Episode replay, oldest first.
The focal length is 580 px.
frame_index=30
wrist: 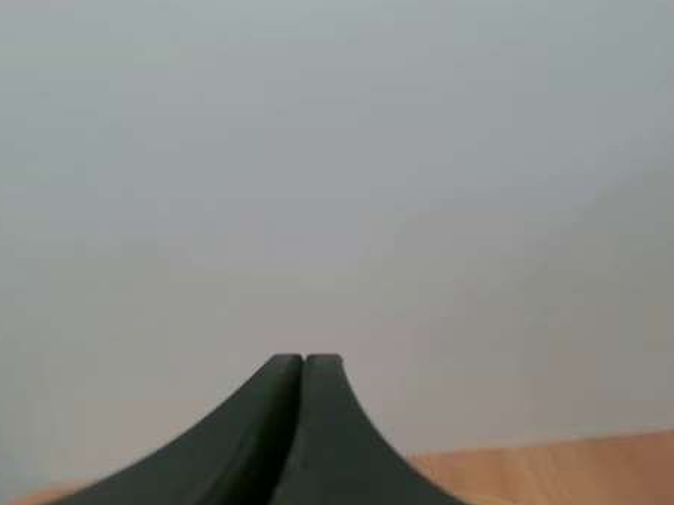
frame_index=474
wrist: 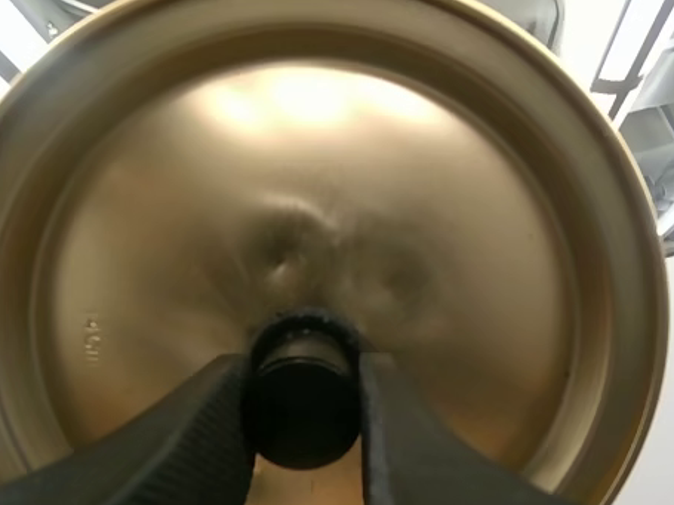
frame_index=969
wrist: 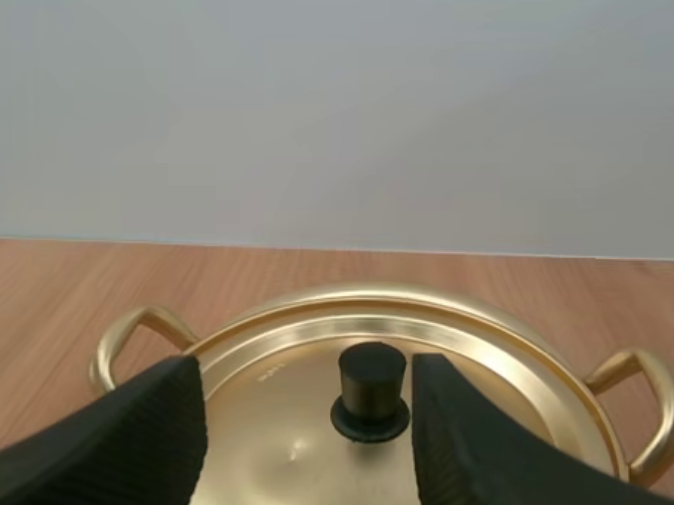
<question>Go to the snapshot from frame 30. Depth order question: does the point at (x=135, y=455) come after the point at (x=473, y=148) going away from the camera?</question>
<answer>yes</answer>
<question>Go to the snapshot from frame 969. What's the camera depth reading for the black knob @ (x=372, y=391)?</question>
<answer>0.195m</answer>
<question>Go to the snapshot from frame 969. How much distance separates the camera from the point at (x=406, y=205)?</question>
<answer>0.422m</answer>
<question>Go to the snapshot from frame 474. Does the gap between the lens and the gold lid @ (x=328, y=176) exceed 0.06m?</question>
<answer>yes</answer>
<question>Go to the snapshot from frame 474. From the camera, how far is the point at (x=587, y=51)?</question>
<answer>2.326m</answer>
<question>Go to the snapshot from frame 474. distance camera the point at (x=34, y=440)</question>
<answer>0.150m</answer>
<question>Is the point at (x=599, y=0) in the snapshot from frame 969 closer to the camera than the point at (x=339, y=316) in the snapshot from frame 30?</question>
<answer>yes</answer>
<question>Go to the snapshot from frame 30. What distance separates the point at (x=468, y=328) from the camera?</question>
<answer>0.425m</answer>
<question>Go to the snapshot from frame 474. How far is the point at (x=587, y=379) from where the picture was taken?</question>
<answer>0.144m</answer>
